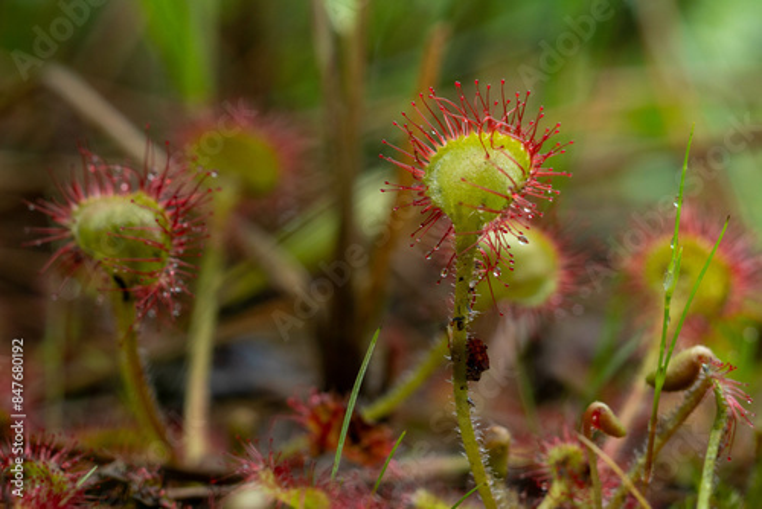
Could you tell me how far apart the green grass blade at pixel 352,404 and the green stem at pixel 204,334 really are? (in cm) 5.1 cm
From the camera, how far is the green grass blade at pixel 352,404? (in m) 0.087 m
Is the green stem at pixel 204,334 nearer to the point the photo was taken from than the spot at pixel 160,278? Nope
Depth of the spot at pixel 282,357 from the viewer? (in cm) 15.4 cm
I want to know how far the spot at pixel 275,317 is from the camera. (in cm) 15.3 cm
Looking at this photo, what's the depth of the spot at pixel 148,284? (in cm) 9.9 cm
